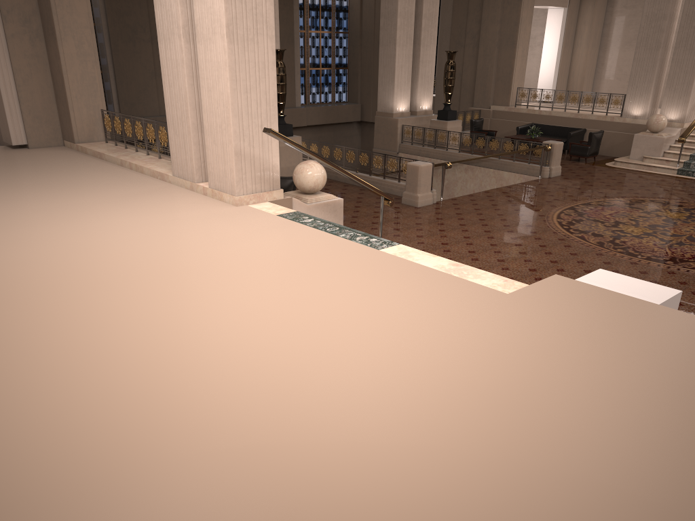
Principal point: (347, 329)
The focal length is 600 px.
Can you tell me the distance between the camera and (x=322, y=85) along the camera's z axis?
2460 cm

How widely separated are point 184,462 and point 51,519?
0.62m

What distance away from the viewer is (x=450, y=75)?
16.9m

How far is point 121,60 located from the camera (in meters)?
18.5

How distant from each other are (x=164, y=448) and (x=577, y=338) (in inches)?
116

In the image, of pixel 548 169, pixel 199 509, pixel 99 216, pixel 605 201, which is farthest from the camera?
pixel 548 169

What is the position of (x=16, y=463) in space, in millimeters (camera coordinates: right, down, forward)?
(-1634, 665, 2952)

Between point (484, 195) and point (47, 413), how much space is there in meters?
11.1

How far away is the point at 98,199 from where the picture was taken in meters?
7.96

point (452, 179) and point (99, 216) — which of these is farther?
point (452, 179)

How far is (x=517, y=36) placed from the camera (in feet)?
63.5

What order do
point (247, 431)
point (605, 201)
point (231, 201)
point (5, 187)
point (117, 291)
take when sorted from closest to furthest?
point (247, 431) < point (117, 291) < point (231, 201) < point (5, 187) < point (605, 201)

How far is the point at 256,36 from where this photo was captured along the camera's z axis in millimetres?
7138

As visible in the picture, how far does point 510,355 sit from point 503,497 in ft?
4.82

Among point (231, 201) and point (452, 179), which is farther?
point (452, 179)

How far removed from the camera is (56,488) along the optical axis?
2794mm

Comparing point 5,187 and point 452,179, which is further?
point 452,179

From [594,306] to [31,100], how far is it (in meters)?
11.2

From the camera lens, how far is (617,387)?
3703 mm

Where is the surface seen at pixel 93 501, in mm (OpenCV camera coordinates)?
(-1154, 784, 2715)

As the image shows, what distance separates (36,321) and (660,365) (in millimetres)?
4426

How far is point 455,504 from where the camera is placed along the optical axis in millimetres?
2729

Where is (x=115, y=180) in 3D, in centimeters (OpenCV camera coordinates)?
(-352, -225, 907)
